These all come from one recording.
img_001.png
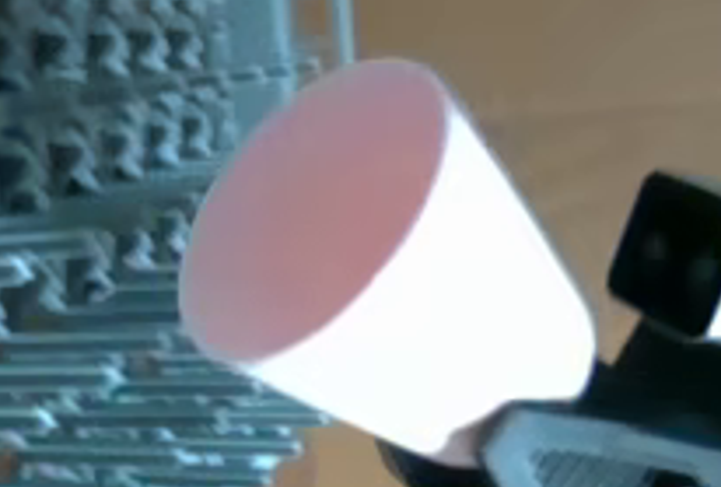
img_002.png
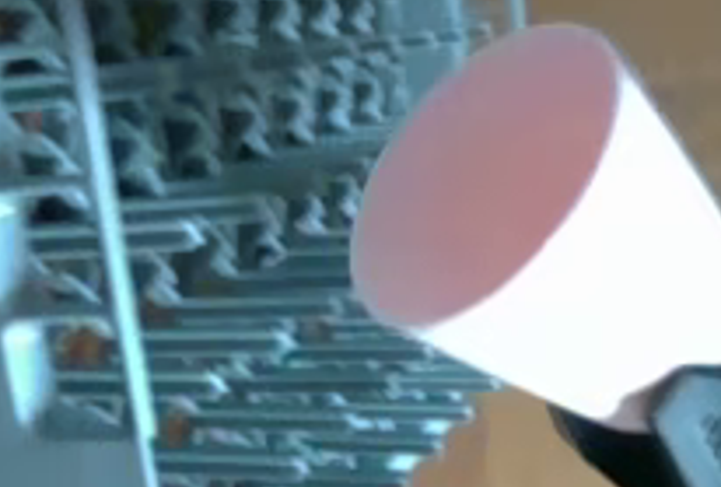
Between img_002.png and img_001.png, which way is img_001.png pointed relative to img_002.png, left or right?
right
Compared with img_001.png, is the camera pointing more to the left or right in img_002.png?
left
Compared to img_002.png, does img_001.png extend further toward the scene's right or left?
right
